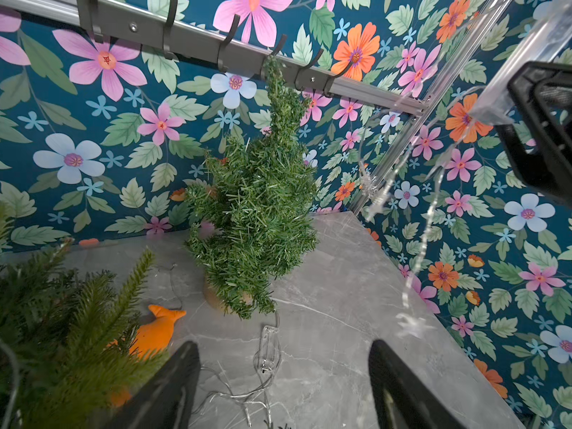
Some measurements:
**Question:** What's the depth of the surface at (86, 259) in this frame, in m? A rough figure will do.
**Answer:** 0.48

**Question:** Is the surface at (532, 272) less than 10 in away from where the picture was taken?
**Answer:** nope

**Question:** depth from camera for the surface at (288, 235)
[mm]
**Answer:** 349

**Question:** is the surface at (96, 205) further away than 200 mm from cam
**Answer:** yep

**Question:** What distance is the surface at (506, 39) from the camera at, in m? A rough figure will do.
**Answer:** 0.57

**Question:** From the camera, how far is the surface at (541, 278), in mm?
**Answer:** 577

